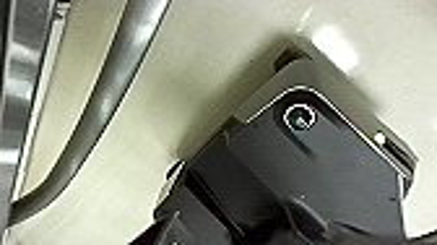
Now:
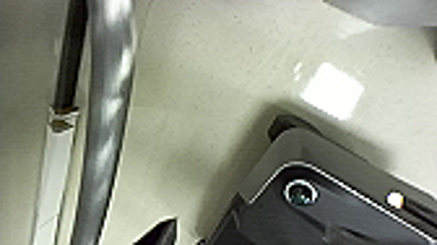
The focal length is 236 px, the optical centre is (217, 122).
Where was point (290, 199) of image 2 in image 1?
[287, 121]
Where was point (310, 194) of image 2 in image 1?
[309, 118]
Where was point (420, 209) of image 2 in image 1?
[396, 149]
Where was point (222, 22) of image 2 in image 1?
out of view
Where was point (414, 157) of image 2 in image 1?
[400, 113]
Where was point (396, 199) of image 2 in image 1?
[380, 138]
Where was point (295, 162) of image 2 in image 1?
[302, 87]
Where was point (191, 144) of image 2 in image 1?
[188, 65]
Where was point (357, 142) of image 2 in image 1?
[354, 90]
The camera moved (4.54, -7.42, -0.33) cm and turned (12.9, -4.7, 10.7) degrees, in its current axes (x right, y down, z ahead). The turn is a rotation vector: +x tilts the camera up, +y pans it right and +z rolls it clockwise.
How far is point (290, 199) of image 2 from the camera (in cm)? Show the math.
Same point in image 1: (287, 121)
Lens distortion: small
With the camera's turn undone = (287, 121) rotated by (-12.9, 4.7, -10.7) degrees = (314, 160)
Parallax in y = 160 - 199 = -39 px
Pixels from centre = 160 - 122 = 38 px
Depth = (focal length × move down - pixels from centre × move ahead) / parallax = (236 × (-7.42) - 38 × (-0.33)) / (-39) = (-1751.12 - (-12.54)) / (-39) = -1738.58 / (-39) = 44.6 cm
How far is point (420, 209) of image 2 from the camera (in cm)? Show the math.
Same point in image 1: (396, 149)
Lens distortion: small
With the camera's turn undone = (396, 149) rotated by (-12.9, 4.7, -10.7) degrees = (444, 168)
Parallax in y = 168 - 209 = -41 px
Pixels from centre = 168 - 122 = 46 px
Depth = (focal length × move down - pixels from centre × move ahead) / parallax = (236 × (-7.42) - 46 × (-0.33)) / (-41) = (-1751.12 - (-15.18)) / (-41) = -1735.94 / (-41) = 42.3 cm
